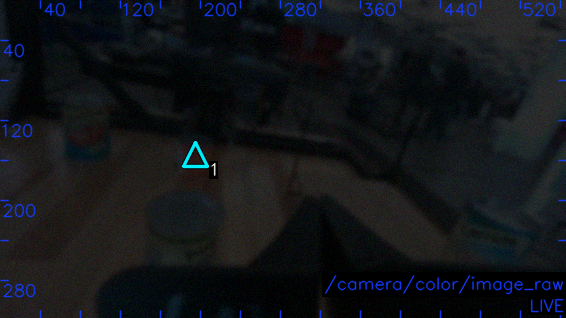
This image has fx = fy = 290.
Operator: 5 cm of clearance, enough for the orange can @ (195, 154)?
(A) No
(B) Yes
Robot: (A) No
